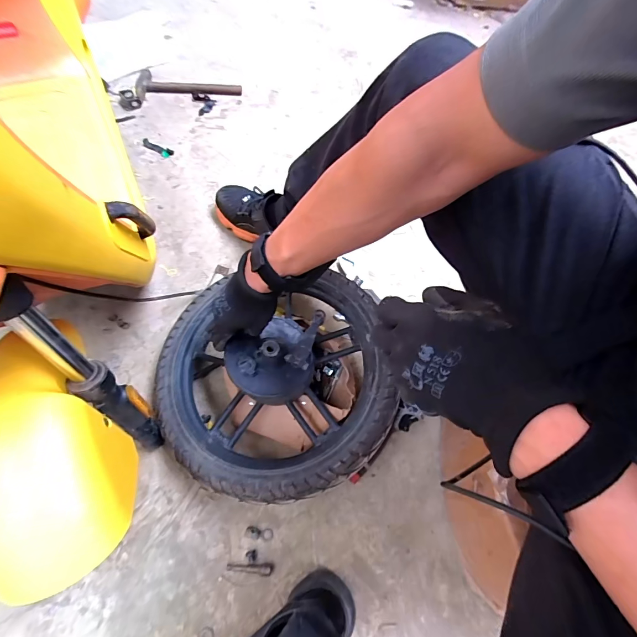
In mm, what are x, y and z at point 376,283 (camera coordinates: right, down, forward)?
(121, -74, 737)

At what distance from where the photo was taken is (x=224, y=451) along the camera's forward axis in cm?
50.9

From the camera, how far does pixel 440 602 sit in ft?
1.631

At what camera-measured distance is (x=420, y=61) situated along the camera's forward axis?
1.060 feet

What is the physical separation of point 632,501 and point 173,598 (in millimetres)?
561

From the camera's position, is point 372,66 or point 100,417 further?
point 372,66

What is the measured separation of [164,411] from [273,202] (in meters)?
0.405

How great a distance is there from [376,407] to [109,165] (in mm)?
729

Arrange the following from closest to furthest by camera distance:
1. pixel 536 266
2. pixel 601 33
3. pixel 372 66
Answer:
pixel 601 33 < pixel 536 266 < pixel 372 66

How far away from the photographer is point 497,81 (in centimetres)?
20.4

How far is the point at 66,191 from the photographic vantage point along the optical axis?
0.304 metres

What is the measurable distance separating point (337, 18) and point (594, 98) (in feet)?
4.341

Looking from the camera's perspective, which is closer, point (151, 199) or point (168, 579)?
point (168, 579)

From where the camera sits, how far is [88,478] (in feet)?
1.211

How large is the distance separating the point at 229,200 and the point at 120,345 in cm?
35.4

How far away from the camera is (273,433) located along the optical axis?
57.3 cm

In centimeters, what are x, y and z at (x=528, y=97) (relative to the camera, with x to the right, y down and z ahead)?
(11.8, -12.4, 19.7)

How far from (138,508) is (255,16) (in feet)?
4.871

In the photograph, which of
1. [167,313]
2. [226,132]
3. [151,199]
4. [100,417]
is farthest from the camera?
[226,132]

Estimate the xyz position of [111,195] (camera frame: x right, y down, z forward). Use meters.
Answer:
(-0.449, -0.267, 0.761)

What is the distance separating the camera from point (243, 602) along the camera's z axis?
1.592ft

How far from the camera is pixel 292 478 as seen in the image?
468mm

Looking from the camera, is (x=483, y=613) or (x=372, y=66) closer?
(x=483, y=613)
